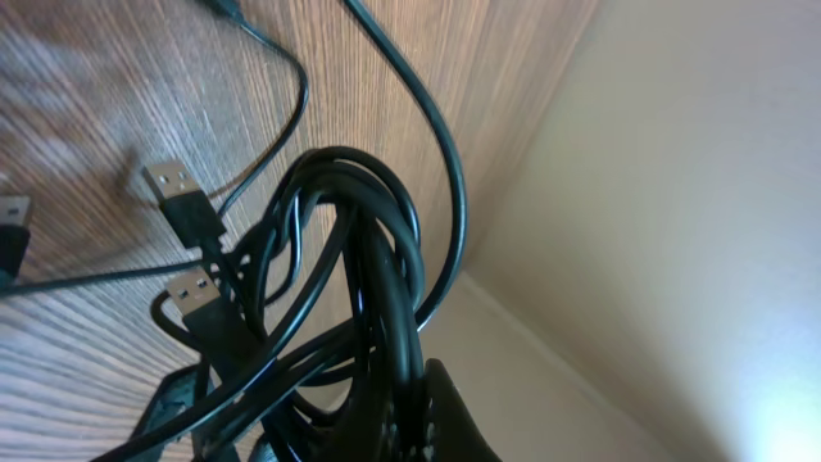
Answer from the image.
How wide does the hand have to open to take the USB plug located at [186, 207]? 16 mm.
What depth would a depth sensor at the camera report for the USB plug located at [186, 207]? 147 mm.
